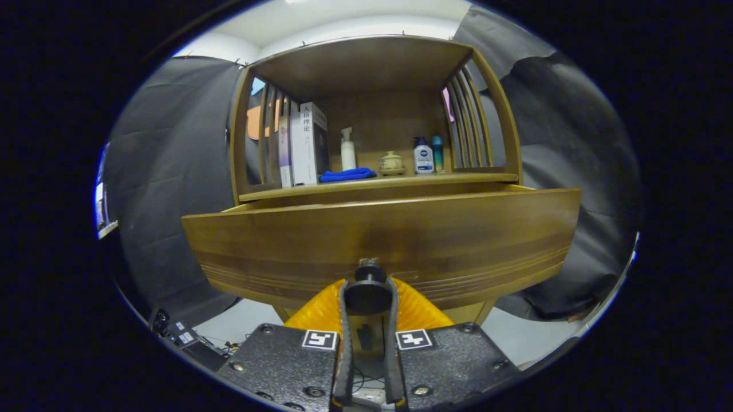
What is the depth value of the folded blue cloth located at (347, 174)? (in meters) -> Roughly 0.46 meters.
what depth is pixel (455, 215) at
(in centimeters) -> Roughly 14 centimeters.
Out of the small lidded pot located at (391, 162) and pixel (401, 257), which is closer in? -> Pixel (401, 257).
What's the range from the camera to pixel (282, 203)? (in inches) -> Roughly 11 inches.
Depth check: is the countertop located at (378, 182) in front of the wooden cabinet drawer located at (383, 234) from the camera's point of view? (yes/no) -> No.
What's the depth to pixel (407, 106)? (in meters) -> Roughly 0.53 meters.
